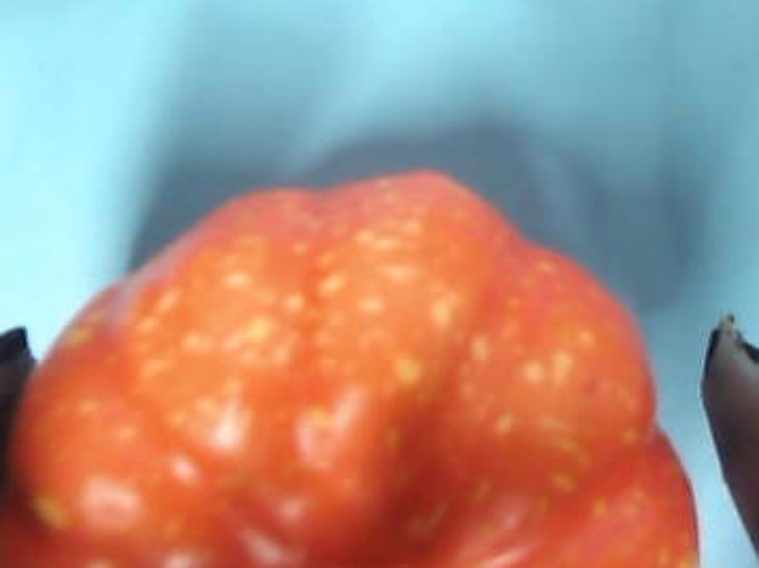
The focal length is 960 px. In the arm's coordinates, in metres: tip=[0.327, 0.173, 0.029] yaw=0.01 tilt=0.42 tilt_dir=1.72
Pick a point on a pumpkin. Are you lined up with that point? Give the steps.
Pumpkin: at (347, 452)
Going straight down, the gripper lands at: (373, 355)
Offset right in the picture ≈ 0.000 m
Offset up in the picture ≈ -0.003 m
Picture right, in the arm's axes = (cos(yaw), sin(yaw)) = (cos(0.01), sin(0.01)) = (1.000, 0.010)
Picture up, in the arm's axes = (-sin(yaw), cos(yaw)) = (-0.010, 1.000)
Move = offset right × picture right + offset up × picture up = 0.000 × (1.000, 0.010) + (-0.003) × (-0.010, 1.000) = (0.000, -0.003) m
Goal = tip + move = (0.327, 0.173) + (0.000, -0.003) = (0.327, 0.170) m
Distance to move = √(0.000² + (-0.003)²) = 0.003 m
Lined up (within 0.02 m)? 0.003 < 0.02, so yes
